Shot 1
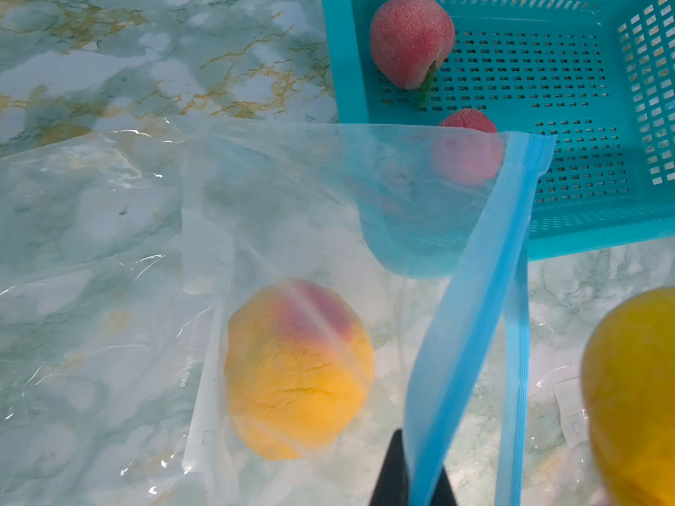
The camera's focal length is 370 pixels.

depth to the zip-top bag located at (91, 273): 29.1 centimetres
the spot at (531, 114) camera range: 33.2 centimetres
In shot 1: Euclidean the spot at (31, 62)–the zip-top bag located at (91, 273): 15.0 centimetres
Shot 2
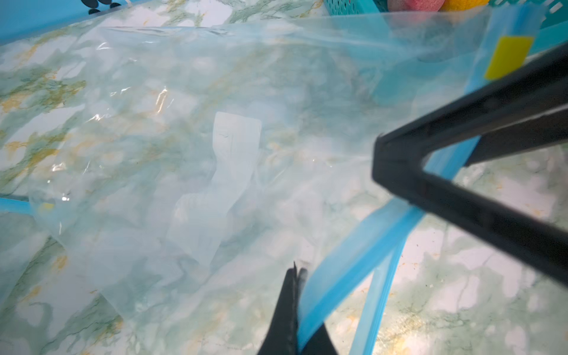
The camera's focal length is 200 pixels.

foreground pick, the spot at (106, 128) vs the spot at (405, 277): the spot at (405, 277)
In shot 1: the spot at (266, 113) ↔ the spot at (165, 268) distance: 13.7 centimetres
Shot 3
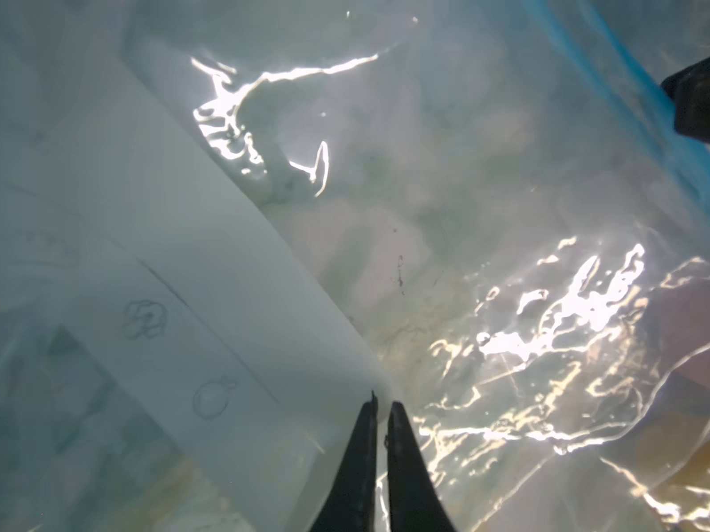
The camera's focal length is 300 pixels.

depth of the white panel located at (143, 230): 9.4 centimetres
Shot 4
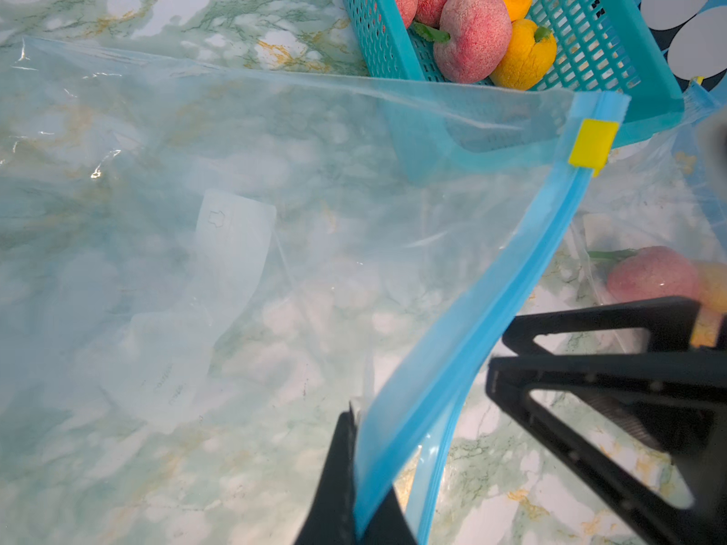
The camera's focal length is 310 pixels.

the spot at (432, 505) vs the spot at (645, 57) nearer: the spot at (432, 505)
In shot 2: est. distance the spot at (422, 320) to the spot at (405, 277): 3.7 centimetres
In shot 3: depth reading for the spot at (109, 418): 10.3 centimetres
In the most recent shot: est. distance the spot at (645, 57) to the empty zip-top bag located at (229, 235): 40.3 centimetres
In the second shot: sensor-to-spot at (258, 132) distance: 25.2 centimetres
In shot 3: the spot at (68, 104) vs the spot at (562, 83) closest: the spot at (68, 104)
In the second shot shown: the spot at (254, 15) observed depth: 30.6 centimetres
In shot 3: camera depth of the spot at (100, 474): 10.5 centimetres
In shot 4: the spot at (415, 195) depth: 30.4 centimetres
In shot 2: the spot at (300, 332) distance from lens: 6.1 centimetres
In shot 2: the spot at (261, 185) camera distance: 23.3 centimetres
